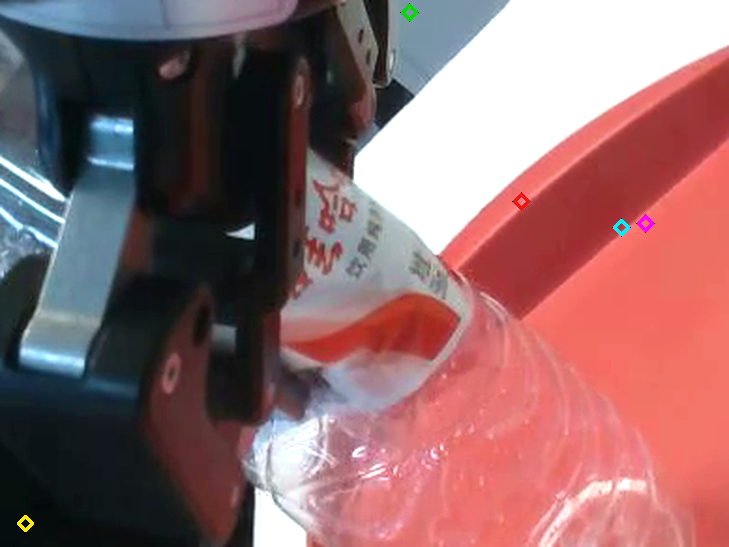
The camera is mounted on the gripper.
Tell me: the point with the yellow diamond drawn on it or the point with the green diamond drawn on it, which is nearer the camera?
The point with the green diamond drawn on it.
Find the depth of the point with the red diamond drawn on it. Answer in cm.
41.6 centimeters.
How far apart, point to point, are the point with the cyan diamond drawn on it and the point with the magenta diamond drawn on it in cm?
1.1 centimeters.
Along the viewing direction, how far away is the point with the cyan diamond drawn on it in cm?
39.2 centimeters.
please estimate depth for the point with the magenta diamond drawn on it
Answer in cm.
38.3 centimeters.
